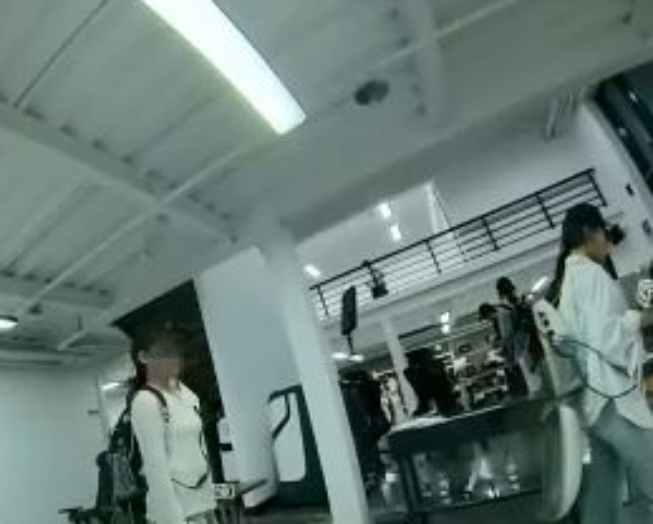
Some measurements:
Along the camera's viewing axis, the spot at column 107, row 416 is 414.8 centimeters out.
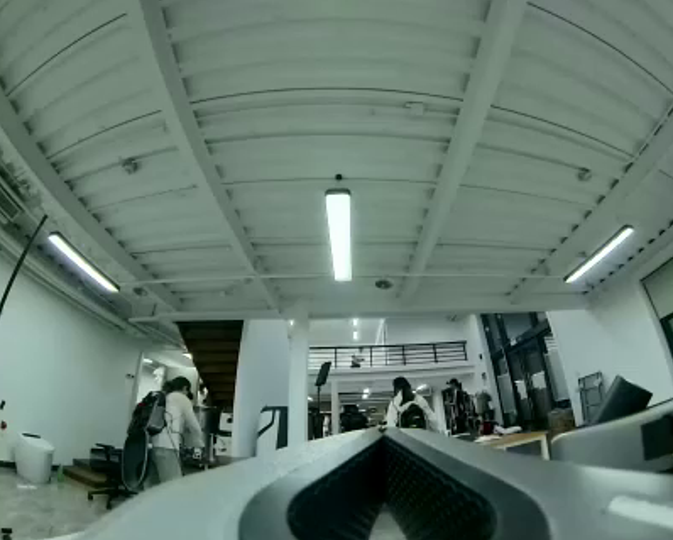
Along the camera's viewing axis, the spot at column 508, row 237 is 257.2 centimeters out.
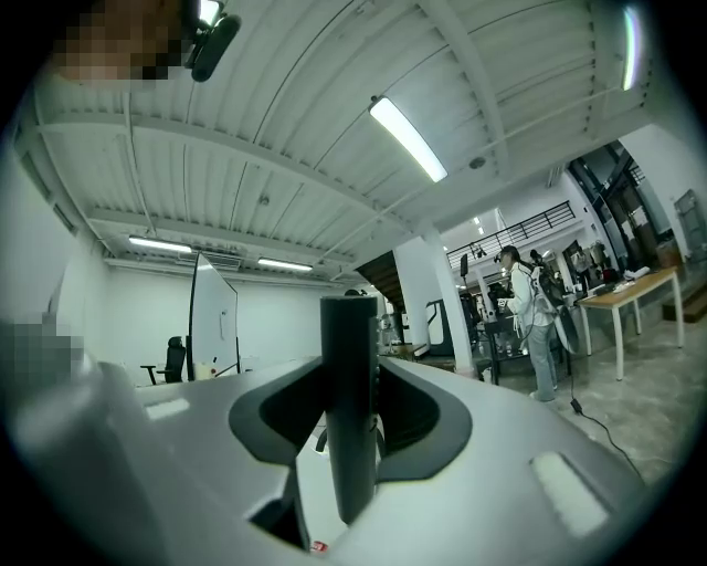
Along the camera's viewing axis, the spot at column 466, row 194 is 227.1 centimeters out.
